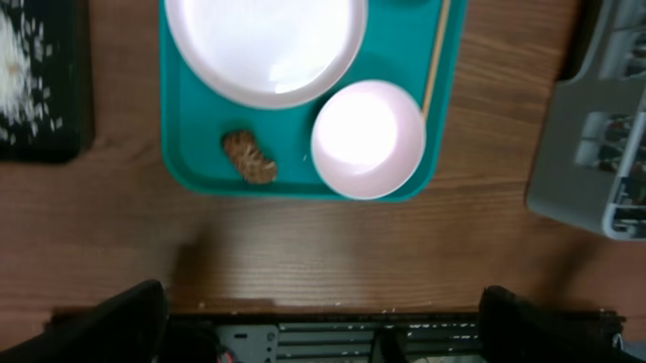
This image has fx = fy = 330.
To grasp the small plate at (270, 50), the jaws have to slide left.
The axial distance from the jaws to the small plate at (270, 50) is 28.1 centimeters.
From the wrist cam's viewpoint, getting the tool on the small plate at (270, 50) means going up.
